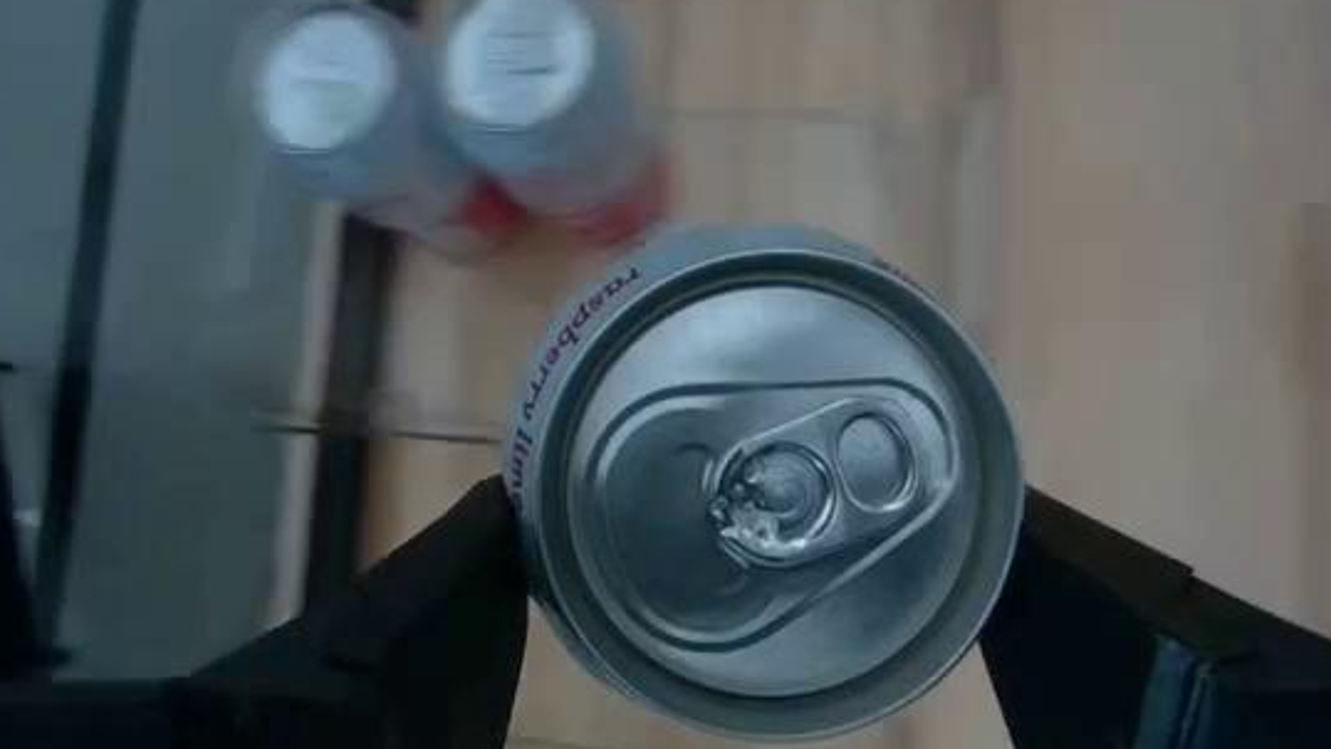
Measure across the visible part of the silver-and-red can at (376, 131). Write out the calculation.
Physical size ≈ 4.6 cm
Endpoints: (304, 174), (430, 100)
Size in the image = √((430 − 304)² + (174 − 100)²) = 146 px
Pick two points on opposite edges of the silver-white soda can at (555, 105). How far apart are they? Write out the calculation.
Physical size ≈ 6.3 cm
Endpoints: (458, 141), (635, 77)
Size in the image = √((635 − 458)² + (141 − 77)²) = 188 px
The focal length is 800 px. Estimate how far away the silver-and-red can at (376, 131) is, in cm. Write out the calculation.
Depth = focal length × physical size ÷ size in the image = 800 × 4.6 ÷ 146 = 25.2 cm
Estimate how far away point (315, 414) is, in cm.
38.0
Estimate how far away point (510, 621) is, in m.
0.089
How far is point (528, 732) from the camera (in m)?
0.345
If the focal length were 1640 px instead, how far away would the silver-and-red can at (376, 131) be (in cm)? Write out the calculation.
Depth = focal length × physical size ÷ size in the image = 1640 × 4.6 ÷ 146 = 51.7 cm
